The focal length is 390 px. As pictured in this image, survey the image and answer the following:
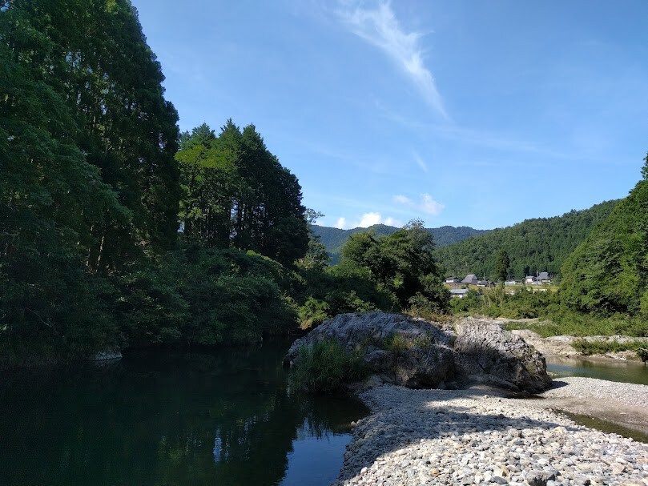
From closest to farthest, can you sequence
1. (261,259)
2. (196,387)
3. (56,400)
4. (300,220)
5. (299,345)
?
(56,400)
(196,387)
(299,345)
(261,259)
(300,220)

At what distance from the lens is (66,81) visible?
65.2 ft

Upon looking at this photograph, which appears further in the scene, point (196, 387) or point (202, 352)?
point (202, 352)

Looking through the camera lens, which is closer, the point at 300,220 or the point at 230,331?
the point at 230,331

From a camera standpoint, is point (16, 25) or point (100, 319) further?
point (100, 319)

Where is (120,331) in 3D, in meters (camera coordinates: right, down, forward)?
(-11.35, 4.91, 21.55)

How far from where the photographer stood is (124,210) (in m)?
18.3

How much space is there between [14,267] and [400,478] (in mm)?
16390

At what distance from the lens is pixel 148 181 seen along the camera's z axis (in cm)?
2652

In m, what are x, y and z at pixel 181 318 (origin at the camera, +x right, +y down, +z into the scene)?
(-8.79, 4.64, 23.81)

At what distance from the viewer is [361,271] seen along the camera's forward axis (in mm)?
39656

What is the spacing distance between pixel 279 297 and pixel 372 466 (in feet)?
88.2

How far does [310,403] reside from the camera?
48.4 feet

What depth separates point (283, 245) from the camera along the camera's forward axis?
4778 centimetres

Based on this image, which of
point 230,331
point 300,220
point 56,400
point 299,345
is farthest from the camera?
point 300,220

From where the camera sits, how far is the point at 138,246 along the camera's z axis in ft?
81.3

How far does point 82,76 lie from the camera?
2094 centimetres

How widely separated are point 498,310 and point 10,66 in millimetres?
68544

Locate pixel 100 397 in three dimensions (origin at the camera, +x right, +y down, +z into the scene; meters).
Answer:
(-7.94, 5.49, 13.72)

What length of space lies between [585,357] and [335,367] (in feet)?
85.0

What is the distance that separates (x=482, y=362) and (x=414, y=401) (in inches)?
235

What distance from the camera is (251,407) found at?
45.1 feet

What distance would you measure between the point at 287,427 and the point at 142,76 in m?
24.1
